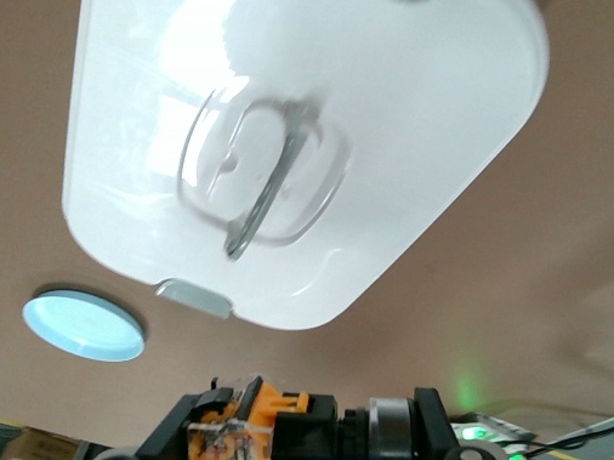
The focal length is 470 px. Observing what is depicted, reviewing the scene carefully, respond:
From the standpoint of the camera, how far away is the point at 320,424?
13.1 cm

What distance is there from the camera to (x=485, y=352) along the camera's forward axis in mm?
692

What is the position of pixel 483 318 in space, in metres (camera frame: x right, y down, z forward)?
(0.245, 0.123, 0.633)

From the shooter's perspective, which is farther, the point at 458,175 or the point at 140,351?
the point at 140,351

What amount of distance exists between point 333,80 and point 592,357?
25.32 inches

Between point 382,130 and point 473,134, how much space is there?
52mm

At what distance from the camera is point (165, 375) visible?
0.889 metres

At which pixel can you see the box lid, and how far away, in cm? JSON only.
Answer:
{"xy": [348, 102], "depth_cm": 26.0}

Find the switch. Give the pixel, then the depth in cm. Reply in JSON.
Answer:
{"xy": [251, 443], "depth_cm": 13.0}

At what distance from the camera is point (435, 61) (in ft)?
0.764

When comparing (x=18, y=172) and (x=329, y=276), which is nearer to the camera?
(x=329, y=276)

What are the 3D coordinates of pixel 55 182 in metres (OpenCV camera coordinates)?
(-0.290, -0.055, 0.561)

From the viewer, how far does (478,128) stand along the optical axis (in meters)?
0.258

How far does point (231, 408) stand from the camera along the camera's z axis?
0.138 metres

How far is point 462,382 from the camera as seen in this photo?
76.6cm

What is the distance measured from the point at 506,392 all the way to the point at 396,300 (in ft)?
1.039

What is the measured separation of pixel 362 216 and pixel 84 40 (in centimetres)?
19.2

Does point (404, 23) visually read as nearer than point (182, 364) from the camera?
Yes

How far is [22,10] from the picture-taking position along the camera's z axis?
41.6 centimetres
